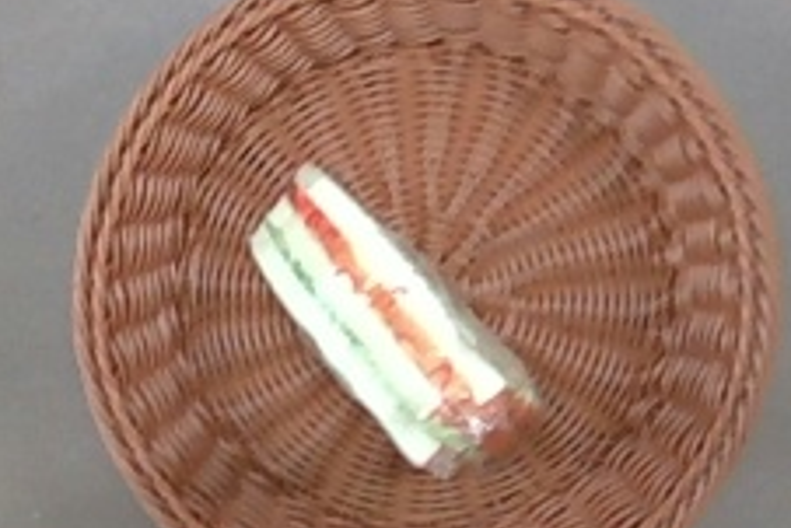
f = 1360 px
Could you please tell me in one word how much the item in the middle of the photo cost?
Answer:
Unknown
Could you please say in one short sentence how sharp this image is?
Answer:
The image is somewhat blurry, with soft fine detail.
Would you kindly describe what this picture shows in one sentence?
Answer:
A wrapped sandwich with red and green fillings lies in a round reddish-brown wicker basket on a grey surface.
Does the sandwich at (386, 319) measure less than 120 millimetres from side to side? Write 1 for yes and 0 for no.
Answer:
1
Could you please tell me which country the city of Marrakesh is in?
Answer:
Morocco
